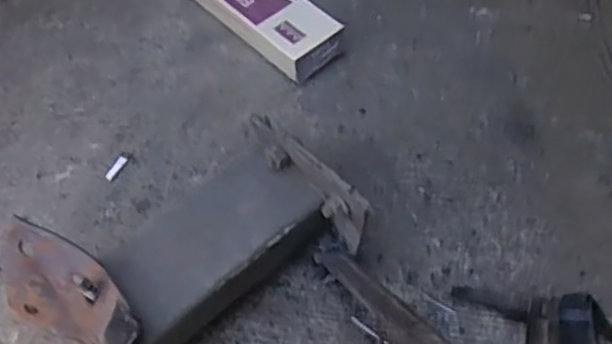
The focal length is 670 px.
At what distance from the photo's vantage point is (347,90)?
0.793m

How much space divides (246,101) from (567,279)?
0.388 meters

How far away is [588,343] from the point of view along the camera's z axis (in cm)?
63.0

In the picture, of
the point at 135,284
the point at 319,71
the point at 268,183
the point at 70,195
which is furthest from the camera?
the point at 319,71

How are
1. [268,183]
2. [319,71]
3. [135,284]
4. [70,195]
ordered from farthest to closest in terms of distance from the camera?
1. [319,71]
2. [70,195]
3. [268,183]
4. [135,284]

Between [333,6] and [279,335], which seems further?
[333,6]

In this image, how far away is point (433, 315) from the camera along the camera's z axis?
0.655 metres

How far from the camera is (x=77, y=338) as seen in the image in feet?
2.049

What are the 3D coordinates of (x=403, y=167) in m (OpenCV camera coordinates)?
(0.105, -0.006, 0.734)

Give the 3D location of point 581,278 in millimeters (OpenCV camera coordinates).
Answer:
(267, 103, 674)

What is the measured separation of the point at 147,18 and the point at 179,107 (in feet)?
0.526

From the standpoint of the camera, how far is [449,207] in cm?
71.5

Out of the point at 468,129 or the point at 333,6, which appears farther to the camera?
the point at 333,6

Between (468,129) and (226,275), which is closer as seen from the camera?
(226,275)

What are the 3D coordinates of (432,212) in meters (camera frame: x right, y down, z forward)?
(0.132, 0.042, 0.712)

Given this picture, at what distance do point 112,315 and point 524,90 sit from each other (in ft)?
1.726

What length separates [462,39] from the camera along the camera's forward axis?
2.746 ft

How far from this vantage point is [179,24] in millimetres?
846

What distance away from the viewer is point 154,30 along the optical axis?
2.778 feet

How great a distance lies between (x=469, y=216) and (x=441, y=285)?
8.6cm

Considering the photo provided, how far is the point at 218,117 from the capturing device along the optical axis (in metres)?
0.768

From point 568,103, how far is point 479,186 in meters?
0.158

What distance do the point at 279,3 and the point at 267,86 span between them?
10.8cm
